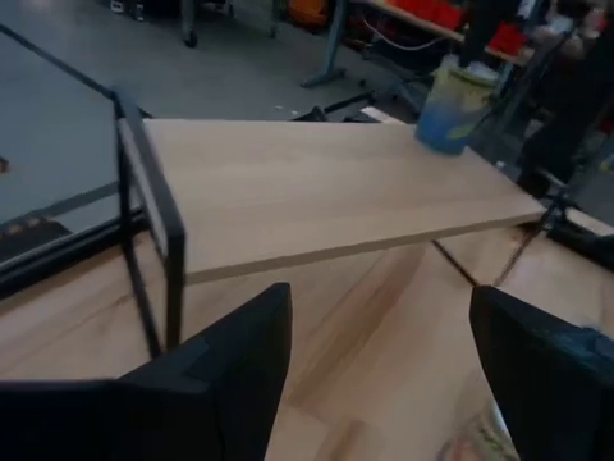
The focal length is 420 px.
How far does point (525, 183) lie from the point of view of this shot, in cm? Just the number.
67.4
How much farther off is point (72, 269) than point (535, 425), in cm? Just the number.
35.3
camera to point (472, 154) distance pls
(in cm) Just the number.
50.6
